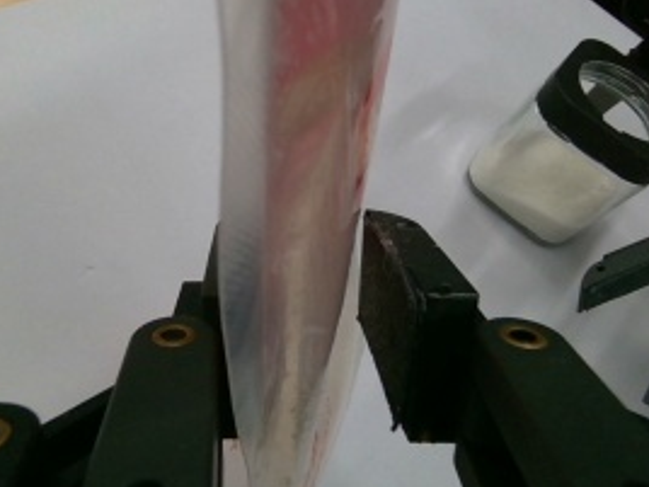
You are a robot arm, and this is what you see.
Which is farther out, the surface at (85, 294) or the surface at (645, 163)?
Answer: It would be the surface at (645, 163).
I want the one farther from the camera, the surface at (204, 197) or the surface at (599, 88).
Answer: The surface at (599, 88) sits farther back.
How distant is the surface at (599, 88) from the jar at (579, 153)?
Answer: Somewhere around 2.3 inches.
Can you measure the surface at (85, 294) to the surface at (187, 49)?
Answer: About 6.7 inches, straight-line.
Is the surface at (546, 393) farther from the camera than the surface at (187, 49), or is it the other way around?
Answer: I think the surface at (187, 49).
